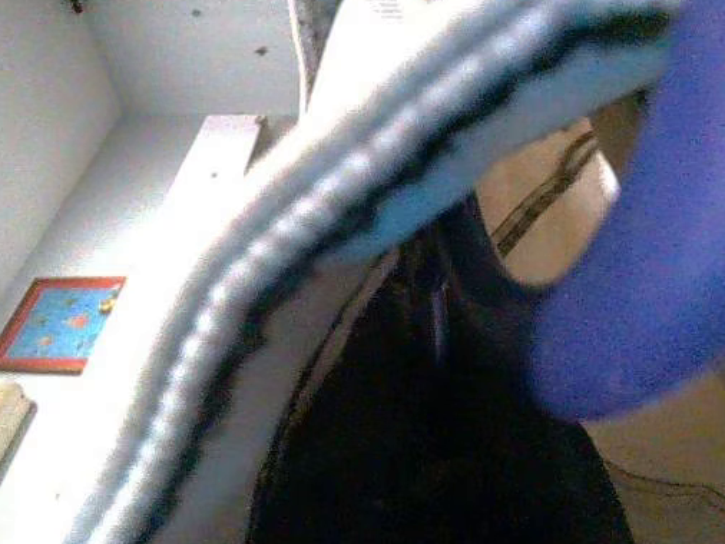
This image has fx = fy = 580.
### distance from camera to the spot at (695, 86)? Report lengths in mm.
About 66 mm.

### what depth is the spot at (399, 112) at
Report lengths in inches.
2.4 in from the camera.

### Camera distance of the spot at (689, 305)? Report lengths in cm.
Around 7.6 cm.

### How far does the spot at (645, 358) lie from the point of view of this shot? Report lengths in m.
The spot at (645, 358) sits about 0.078 m away.

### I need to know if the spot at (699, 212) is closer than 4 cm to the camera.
no

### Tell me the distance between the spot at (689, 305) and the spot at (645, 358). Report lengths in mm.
That's roughly 9 mm.

